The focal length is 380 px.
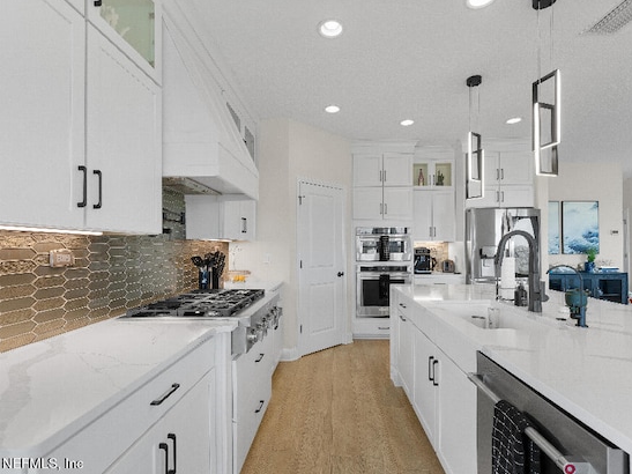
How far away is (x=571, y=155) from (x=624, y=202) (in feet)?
10.5

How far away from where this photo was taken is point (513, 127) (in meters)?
4.76

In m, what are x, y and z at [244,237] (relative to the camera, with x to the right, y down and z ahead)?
(-0.71, 0.01, 3.84)

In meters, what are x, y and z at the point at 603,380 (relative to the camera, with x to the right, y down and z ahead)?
(0.75, 0.37, 0.98)

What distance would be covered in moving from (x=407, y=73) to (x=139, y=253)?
2584 mm

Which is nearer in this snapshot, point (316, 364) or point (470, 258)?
point (316, 364)

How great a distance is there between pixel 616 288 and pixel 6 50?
25.8 ft

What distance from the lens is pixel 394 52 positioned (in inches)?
116

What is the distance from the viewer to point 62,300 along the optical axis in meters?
1.72

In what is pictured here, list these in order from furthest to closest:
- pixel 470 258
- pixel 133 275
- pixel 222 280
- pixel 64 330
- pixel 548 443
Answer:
1. pixel 470 258
2. pixel 222 280
3. pixel 133 275
4. pixel 64 330
5. pixel 548 443

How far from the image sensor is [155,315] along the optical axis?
6.86 feet

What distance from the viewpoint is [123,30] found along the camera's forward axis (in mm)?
1716

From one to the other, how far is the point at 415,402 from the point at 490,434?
54.4 inches

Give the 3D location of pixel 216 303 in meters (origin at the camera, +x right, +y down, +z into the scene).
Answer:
(-0.60, 0.40, 2.33)

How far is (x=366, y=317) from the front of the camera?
17.1ft

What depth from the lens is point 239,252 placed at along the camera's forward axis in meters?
4.44

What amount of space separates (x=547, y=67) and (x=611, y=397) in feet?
10.3

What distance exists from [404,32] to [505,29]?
68 cm

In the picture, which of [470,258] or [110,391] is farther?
[470,258]

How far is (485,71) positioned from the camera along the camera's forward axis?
3.26 metres

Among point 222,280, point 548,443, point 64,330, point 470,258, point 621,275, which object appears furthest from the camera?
point 621,275

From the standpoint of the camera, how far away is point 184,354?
1507 millimetres

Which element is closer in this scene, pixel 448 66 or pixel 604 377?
pixel 604 377
